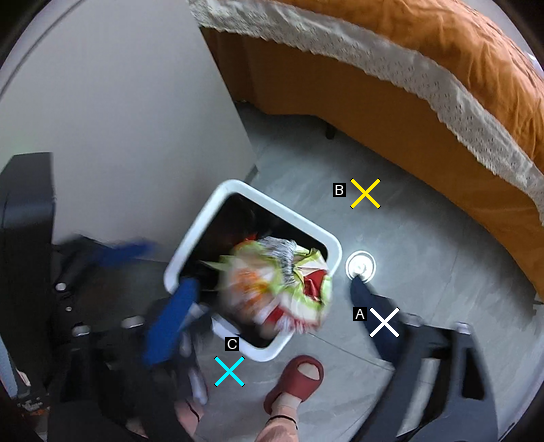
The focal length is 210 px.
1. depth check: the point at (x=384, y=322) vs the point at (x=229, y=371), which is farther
Between the point at (x=384, y=322) and the point at (x=229, y=371), the more distant from the lens is the point at (x=229, y=371).
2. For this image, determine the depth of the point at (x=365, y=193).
Along the camera's viewing axis, the point at (x=365, y=193) is 582 mm out.
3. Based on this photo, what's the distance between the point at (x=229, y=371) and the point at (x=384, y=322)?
In the real scene, the point at (x=229, y=371) and the point at (x=384, y=322) are separated by 641 mm, point to point.
